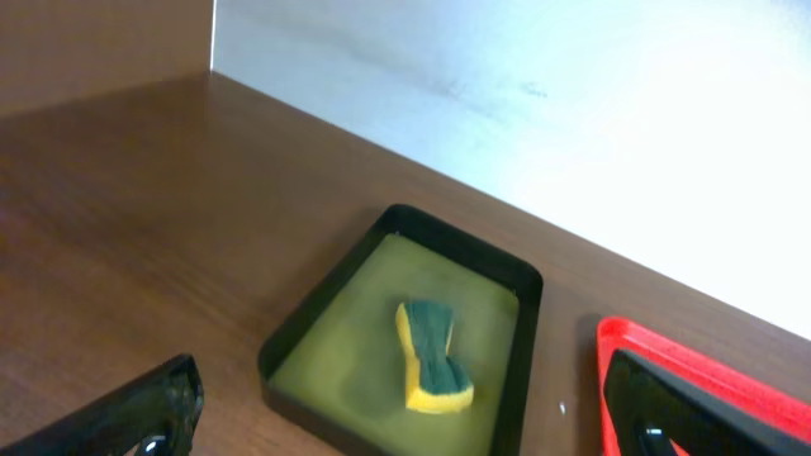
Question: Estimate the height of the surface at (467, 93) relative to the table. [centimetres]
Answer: Its height is 13.0 cm.

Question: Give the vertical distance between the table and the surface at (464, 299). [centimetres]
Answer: It's 0.0 cm up.

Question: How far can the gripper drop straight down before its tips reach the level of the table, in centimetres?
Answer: I'd estimate 20.8 cm.

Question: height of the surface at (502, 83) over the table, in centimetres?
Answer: Its height is 16.0 cm.

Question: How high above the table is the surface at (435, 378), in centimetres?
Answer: It's 2.7 cm up.

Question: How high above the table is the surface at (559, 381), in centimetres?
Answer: It's 0.0 cm up.

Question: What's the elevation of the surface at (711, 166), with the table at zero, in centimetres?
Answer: It's 16.7 cm up.

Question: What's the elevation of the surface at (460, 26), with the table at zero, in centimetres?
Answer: It's 20.7 cm up.

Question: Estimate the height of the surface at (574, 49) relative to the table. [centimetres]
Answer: Its height is 23.3 cm.

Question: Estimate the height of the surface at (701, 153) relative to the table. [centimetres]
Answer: It's 17.7 cm up.

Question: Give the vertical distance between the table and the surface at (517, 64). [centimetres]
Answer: It's 19.0 cm up.

